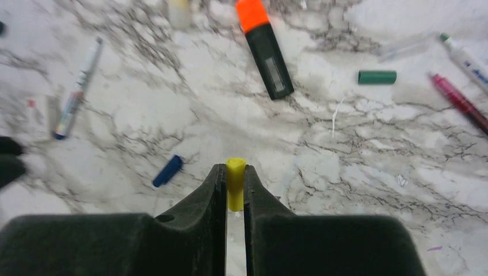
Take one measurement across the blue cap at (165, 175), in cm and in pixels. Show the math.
Physical size ≈ 4.3 cm
Opposite edges: (156, 187), (181, 158)
Apparent size = √((181 - 156)² + (187 - 158)²) = 38 px
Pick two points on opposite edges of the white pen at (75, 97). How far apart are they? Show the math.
Physical size ≈ 13.5 cm
Opposite edges: (58, 139), (101, 38)
Apparent size = √((101 - 58)² + (139 - 38)²) = 110 px
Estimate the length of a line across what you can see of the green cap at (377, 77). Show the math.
Physical size ≈ 3.3 cm
Opposite edges: (358, 77), (396, 77)
Apparent size = 396 - 358 = 38 px
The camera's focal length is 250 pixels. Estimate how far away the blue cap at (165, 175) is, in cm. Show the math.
Depth = focal length · physical size / apparent size = 250 · 4.3 / 38 = 28.3 cm
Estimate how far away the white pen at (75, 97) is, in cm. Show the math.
Depth = focal length · physical size / apparent size = 250 · 13.5 / 110 = 30.7 cm
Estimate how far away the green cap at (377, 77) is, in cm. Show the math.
Depth = focal length · physical size / apparent size = 250 · 3.3 / 38 = 21.7 cm
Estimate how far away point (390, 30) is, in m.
0.229
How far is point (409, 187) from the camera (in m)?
0.225
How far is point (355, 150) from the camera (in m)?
0.236
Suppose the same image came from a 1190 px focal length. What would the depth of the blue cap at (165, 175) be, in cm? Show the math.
Depth = focal length · physical size / apparent size = 1190 · 4.3 / 38 = 134.7 cm
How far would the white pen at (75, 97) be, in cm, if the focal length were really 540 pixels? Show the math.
Depth = focal length · physical size / apparent size = 540 · 13.5 / 110 = 66.3 cm
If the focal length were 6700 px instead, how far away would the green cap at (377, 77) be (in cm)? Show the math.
Depth = focal length · physical size / apparent size = 6700 · 3.3 / 38 = 581.8 cm
